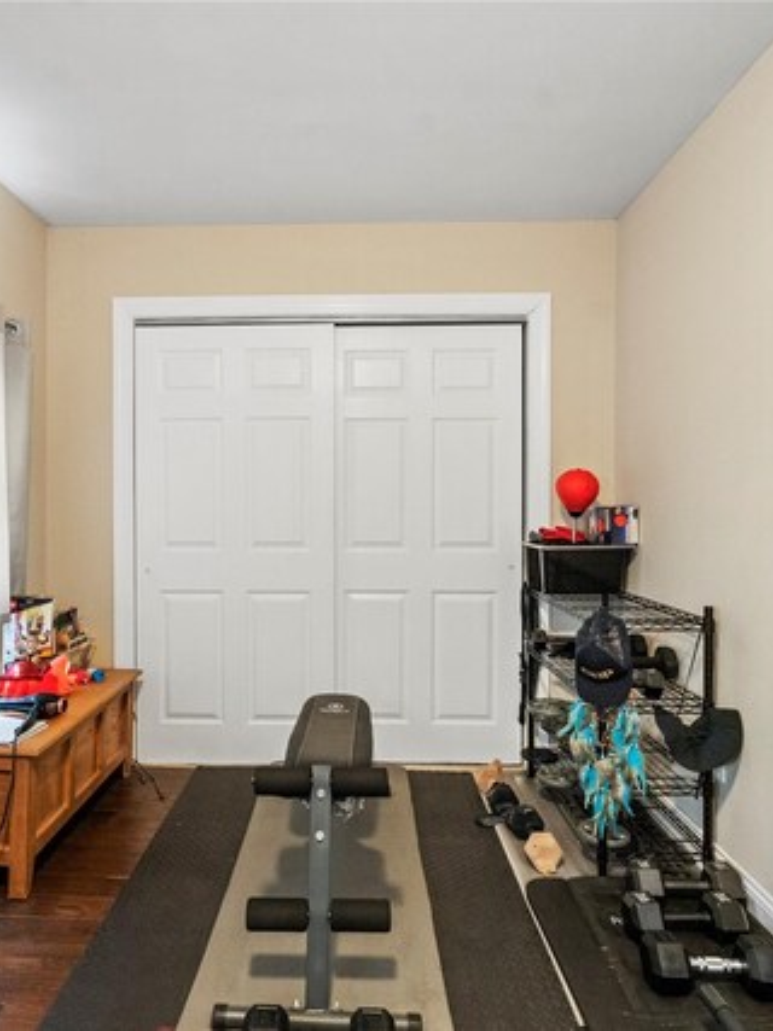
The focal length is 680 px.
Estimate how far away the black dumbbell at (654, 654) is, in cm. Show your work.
Opposite edges: (630, 648), (680, 666)
Physical span ≈ 19.8 cm
Span in pixels = √((680 - 630)² + (666 - 648)²) = 53 px
Depth = focal length · physical span / span in pixels = 680 · 19.8 / 53 = 254.0 cm
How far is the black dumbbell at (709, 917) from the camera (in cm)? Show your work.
Opposite edges: (622, 910), (749, 917)
Physical span ≈ 35.2 cm
Span in pixels = √((749 - 622)² + (917 - 910)²) = 127 px
Depth = focal length · physical span / span in pixels = 680 · 35.2 / 127 = 188.5 cm
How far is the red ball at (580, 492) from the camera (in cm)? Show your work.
Opposite edges: (577, 466), (577, 518)
Physical span ≈ 22.6 cm
Span in pixels = 518 - 466 = 52 px
Depth = focal length · physical span / span in pixels = 680 · 22.6 / 52 = 295.5 cm
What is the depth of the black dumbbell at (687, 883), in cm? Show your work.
Opposite edges: (626, 876), (743, 882)
Physical span ≈ 34.9 cm
Span in pixels = √((743 - 626)² + (882 - 876)²) = 117 px
Depth = focal length · physical span / span in pixels = 680 · 34.9 / 117 = 202.8 cm
